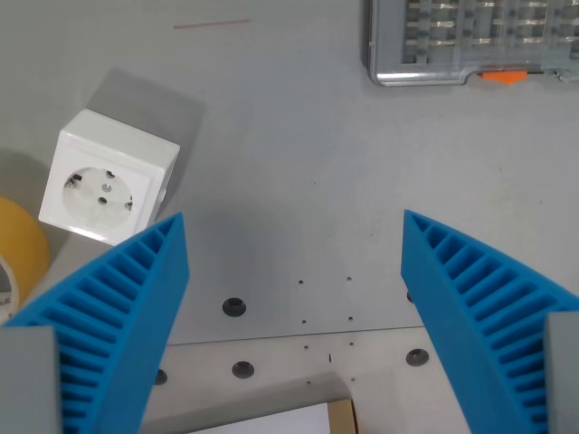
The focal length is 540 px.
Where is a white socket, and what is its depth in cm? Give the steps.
Pixel: (111, 167)
Opposite edges: (87, 235), (125, 125)
Apparent span = √((125 − 87)² + (235 − 125)²) = 116 px
Actual span ≈ 7.3 cm
Distance from the camera = focal length × actual span / apparent span = 540 × 7.3 / 116 = 34.0 cm
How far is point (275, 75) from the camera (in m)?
0.34
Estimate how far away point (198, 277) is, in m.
0.40
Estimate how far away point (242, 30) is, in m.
0.33
